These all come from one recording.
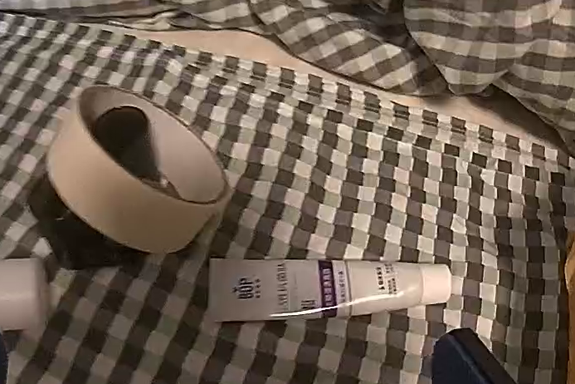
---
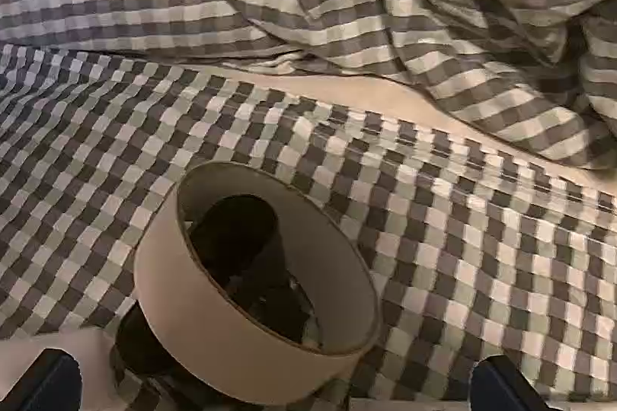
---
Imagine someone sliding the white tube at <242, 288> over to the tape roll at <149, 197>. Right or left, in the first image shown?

left

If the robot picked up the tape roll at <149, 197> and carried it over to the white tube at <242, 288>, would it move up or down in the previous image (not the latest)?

down

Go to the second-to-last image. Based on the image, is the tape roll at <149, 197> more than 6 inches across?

no

